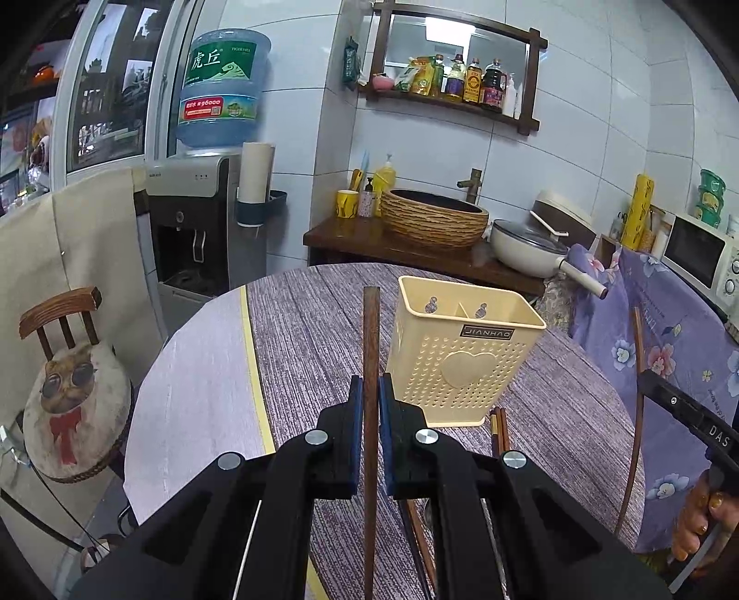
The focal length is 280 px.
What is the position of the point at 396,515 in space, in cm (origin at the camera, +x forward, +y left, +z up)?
(20.8, -2.3, -18.8)

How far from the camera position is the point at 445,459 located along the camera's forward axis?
65 millimetres

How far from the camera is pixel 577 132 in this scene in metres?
0.829

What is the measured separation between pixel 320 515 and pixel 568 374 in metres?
0.461

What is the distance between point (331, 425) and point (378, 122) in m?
1.258

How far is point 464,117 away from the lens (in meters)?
0.940

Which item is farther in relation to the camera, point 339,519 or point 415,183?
point 415,183

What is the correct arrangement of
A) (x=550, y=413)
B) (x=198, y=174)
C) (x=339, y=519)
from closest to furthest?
(x=339, y=519), (x=550, y=413), (x=198, y=174)

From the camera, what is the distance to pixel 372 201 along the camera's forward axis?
1.067 metres

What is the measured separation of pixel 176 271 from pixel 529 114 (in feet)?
4.866

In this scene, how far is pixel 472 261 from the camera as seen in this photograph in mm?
834

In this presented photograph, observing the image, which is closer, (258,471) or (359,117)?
(258,471)

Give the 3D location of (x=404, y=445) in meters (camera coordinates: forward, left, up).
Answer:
(0.074, -0.010, -0.039)

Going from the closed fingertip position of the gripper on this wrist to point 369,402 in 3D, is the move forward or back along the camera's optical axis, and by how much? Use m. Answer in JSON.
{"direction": "back", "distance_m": 0.023}

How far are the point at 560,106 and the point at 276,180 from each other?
49.08 inches

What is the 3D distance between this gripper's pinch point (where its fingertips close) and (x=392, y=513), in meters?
0.172

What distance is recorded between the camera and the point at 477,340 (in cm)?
23.5

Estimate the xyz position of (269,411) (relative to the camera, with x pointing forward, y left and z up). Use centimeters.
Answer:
(28.9, 11.3, -11.4)

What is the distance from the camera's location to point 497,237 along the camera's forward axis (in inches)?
32.49

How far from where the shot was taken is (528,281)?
0.792 metres

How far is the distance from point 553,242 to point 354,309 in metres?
0.725

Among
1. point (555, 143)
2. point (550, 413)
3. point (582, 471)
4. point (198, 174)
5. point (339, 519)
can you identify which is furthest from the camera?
point (555, 143)

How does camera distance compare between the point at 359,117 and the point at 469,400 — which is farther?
the point at 359,117

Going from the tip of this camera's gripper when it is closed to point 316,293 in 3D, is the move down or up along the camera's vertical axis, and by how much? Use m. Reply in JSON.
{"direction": "up", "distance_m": 0.066}

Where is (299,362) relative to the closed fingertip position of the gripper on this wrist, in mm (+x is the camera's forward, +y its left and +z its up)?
(234, 95, -36)

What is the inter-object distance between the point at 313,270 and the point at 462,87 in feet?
3.105

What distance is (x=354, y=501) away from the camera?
21.6 centimetres
